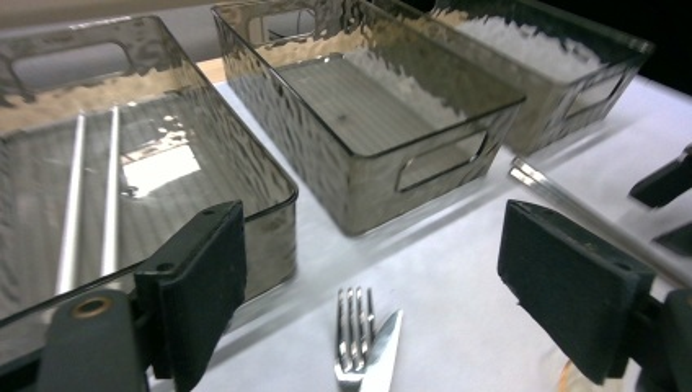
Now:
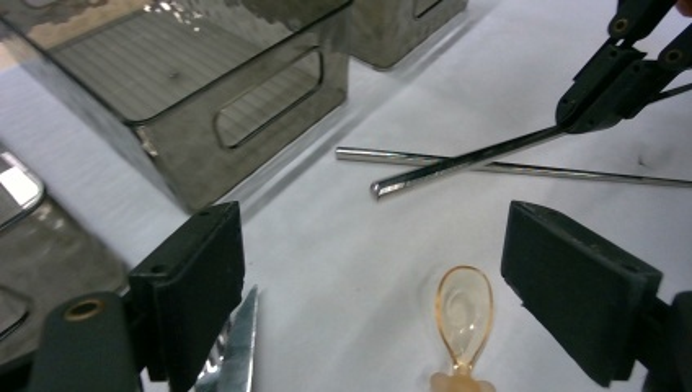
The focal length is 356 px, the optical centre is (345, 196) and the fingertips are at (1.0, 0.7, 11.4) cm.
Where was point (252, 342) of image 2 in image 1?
[391, 355]
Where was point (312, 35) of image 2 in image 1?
[489, 119]
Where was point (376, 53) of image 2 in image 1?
[519, 140]
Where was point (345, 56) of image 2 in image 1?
[501, 140]
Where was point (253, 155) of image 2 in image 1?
[407, 201]
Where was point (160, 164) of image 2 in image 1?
[353, 190]
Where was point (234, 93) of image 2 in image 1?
[419, 152]
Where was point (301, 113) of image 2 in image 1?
[452, 177]
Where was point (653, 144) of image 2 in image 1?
out of view
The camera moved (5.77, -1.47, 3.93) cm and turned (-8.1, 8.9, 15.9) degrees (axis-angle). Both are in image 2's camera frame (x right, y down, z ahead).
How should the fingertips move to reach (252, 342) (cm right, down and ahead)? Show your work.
Match in image 1: (391, 355)
Lens distortion: small
Corrected for the turn = (391, 355) rotated by (8.1, -8.9, -15.9) degrees = (368, 287)
Parallax in x = 368 - 252 = 116 px
Pixels from centre = 368 - 345 = 23 px
Depth = (focal length * move right - pixels from centre * move ahead) / parallax = (356 * 5.77 - 23 * 3.93) / 116 = (2054.12 - 90.39) / 116 = 1963.73 / 116 = 16.9 cm
Right of the camera = (x - centre x) * depth / focal length = (252 - 345) * 16.9 / 356 = -4.4 cm
Down from the camera = (y - centre y) * depth / focal length = (342 - 196) * 16.9 / 356 = 6.9 cm
From the fingertips = (right, down, depth) - fingertips = (-4.4, 6.9, 16.9) - (1.0, 0.7, 11.4) = (-5.4, 6.2, 5.5) cm
Would closing now pinch that exact spot? no
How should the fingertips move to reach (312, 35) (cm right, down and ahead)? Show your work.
Match in image 1: (489, 119)
Lens distortion: small
Corrected for the turn = (489, 119) rotated by (8.1, -8.9, -15.9) degrees = (401, 40)
Parallax in x = 401 - 312 = 89 px
Pixels from centre = 401 - 345 = 56 px
Depth = (focal length * move right - pixels from centre * move ahead) / parallax = (356 * 5.77 - 56 * 3.93) / 89 = (2054.12 - 220.08) / 89 = 1834.04 / 89 = 20.6 cm
Right of the camera = (x - centre x) * depth / focal length = (312 - 345) * 20.6 / 356 = -1.9 cm
Down from the camera = (y - centre y) * depth / focal length = (35 - 196) * 20.6 / 356 = -9.3 cm
From the fingertips = (right, down, depth) - fingertips = (-1.9, -9.3, 20.6) - (1.0, 0.7, 11.4) = (-2.9, -10.0, 9.2) cm
Would closing now pinch that exact spot? no
